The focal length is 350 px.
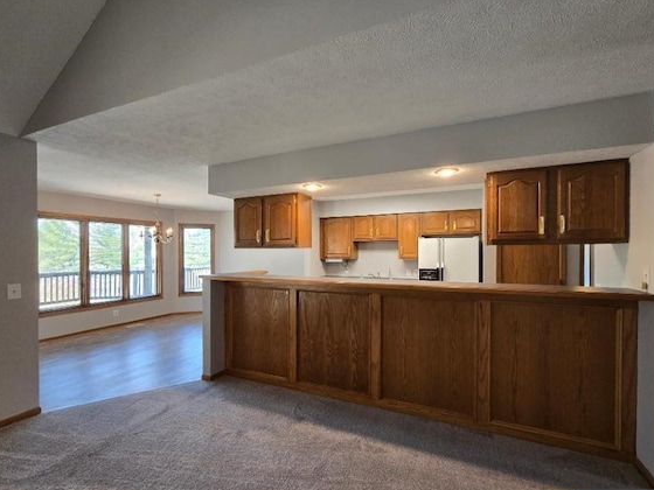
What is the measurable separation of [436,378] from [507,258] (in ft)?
7.24

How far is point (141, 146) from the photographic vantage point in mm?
3182

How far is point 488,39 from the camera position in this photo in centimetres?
159

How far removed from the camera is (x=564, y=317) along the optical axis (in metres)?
2.46

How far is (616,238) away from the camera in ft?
7.91

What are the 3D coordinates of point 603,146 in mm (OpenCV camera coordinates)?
(1768, -628, 2246)

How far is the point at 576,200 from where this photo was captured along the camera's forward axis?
8.34 feet

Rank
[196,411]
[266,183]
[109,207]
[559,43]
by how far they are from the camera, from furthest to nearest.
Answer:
[109,207]
[266,183]
[196,411]
[559,43]

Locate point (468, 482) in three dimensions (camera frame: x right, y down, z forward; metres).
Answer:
(0.84, 1.41, 2.03)

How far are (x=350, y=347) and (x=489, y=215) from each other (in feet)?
5.52

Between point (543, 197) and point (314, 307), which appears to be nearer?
point (543, 197)

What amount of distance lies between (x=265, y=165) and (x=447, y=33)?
237cm

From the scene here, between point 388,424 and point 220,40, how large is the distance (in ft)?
9.46

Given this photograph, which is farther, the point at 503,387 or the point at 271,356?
the point at 271,356

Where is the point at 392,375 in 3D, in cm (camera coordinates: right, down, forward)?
(59, 116, 305)

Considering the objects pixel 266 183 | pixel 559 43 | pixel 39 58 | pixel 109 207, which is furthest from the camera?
pixel 109 207

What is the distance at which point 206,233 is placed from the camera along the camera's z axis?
26.9 feet

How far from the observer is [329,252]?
6.13 meters

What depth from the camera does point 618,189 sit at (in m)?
2.43

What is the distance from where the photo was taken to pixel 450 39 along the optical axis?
159 centimetres

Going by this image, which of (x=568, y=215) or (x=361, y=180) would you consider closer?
(x=568, y=215)

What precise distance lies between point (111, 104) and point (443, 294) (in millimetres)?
2760

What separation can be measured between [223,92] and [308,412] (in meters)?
2.55
